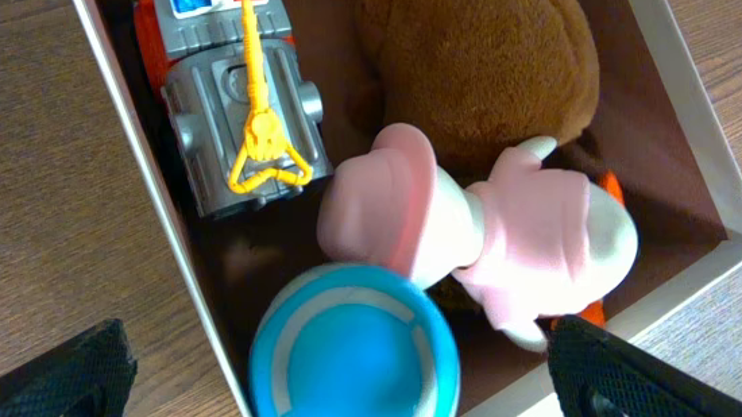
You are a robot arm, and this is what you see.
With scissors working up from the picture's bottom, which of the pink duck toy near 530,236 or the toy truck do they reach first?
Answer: the pink duck toy
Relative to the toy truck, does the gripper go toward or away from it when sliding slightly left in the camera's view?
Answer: toward
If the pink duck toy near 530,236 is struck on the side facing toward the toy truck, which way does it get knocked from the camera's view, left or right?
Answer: right
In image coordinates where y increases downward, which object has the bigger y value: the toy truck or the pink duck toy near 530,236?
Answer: the pink duck toy
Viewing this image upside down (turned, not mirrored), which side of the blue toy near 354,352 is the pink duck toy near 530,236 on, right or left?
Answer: left
